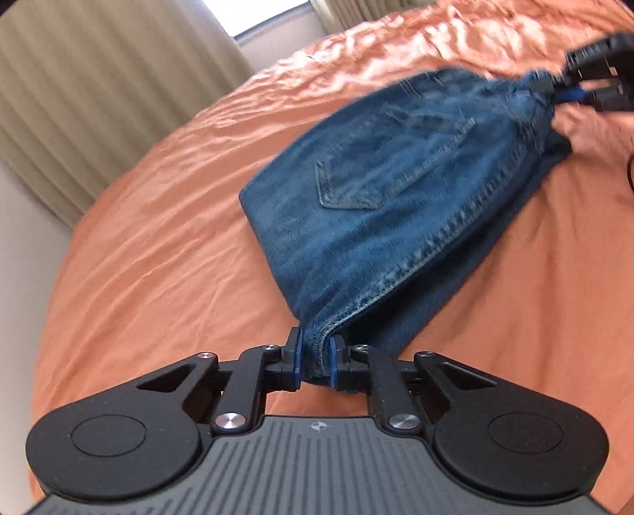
Tell me how far it is between the point at [560, 249] and the point at [105, 177]. I need it in centimeters.

around 179.5 cm

Tell me how far it is between the point at [143, 239] and the point at [167, 107]. I need it in centimeters.

around 117.5 cm

Tell me how far it is between the point at [215, 380] and the point at [293, 240]. I need it in centimeters.

around 17.0 cm

Is the point at [215, 380] at a shallower depth than the point at [293, 240]? Answer yes or no.

yes

